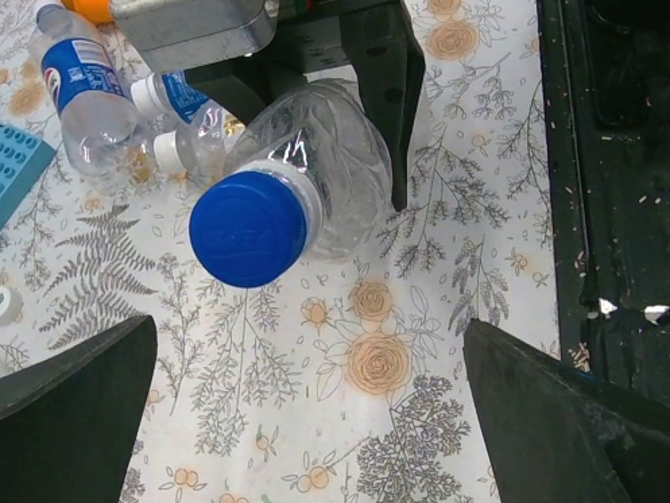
The actual distance between point (277, 213) and point (278, 318) is close to 23.2 cm.
As for point (589, 38) and point (428, 422), the farther away is point (589, 38).
The distance between the lens and point (278, 318) is 36.1 cm.
From where the picture was taken, point (277, 213) is about 13.6 cm away.
The depth gap between point (51, 335) and the farther point (38, 104) is 10.7 cm.
From the lens, point (339, 15) is about 18.7 cm away.
Between point (38, 104) and point (589, 38), the distance is 48.5 cm.
